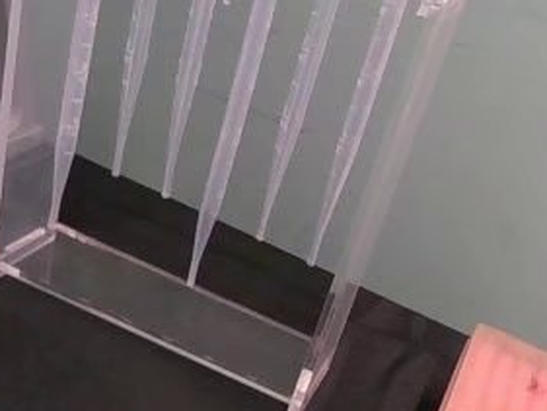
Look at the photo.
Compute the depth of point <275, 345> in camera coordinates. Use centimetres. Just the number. 36.3
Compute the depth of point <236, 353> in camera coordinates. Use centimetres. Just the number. 35.3
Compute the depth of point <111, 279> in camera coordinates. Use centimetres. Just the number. 37.4
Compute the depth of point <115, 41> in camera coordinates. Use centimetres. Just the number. 79.3
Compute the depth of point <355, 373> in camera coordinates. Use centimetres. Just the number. 36.4
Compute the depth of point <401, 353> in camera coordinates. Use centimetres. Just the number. 38.4
